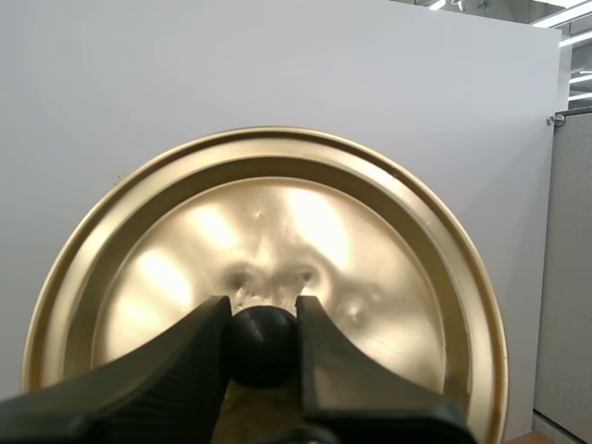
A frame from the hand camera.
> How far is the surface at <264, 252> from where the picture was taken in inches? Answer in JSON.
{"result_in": 5.9}
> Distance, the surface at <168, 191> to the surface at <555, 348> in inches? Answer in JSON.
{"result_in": 32.3}
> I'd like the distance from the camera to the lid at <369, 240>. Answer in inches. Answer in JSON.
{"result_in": 5.9}
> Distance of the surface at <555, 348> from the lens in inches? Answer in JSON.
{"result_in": 27.5}
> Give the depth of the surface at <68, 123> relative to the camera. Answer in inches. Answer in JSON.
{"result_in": 15.2}
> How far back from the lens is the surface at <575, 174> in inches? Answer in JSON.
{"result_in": 24.7}
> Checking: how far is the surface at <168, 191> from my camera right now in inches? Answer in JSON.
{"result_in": 5.9}
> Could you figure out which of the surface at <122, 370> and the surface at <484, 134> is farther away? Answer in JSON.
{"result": "surface at <484, 134>"}
